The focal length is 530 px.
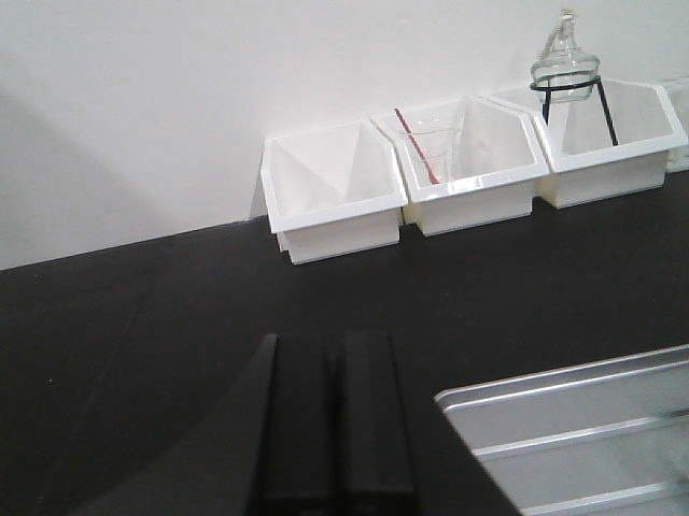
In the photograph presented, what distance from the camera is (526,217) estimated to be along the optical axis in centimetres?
61.7

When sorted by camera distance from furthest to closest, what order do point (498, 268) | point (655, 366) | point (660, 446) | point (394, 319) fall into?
point (498, 268) > point (394, 319) > point (655, 366) > point (660, 446)

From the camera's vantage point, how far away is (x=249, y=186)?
0.788 meters

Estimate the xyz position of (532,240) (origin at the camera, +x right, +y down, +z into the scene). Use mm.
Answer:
(210, 5, 566)

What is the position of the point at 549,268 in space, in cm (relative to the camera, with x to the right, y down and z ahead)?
(20.4, 3.1, 50.7)

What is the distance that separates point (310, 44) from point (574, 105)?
1.254 feet

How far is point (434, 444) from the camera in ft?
0.252

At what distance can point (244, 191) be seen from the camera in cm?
79.1

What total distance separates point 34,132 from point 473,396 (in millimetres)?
677

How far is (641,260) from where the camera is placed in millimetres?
489

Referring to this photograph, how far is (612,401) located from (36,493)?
0.385 metres

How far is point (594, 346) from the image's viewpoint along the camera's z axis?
15.44 inches

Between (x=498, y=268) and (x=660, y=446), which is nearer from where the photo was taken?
(x=660, y=446)

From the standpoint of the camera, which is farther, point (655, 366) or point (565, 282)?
point (565, 282)

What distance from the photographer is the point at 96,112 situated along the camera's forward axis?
73.2cm

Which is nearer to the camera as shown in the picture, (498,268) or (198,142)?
(498,268)

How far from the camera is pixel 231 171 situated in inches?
30.63

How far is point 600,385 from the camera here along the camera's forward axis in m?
0.352

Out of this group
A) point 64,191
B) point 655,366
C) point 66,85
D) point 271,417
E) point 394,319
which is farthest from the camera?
point 64,191

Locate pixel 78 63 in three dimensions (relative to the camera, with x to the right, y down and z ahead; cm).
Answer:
(-33.9, -22.8, 70.8)

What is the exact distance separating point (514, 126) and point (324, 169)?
274mm

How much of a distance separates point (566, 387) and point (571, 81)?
1.370 feet

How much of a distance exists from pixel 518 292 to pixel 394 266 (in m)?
0.138
